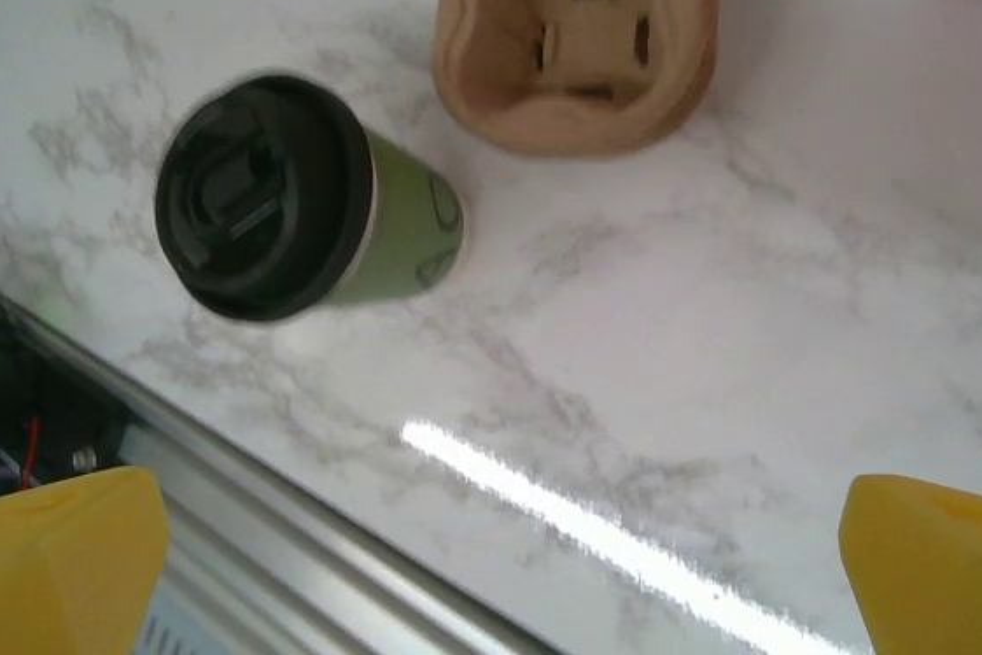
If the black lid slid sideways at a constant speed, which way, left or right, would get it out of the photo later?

right

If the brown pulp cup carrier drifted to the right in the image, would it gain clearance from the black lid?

yes

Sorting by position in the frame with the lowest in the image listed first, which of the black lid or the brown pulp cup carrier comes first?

the black lid

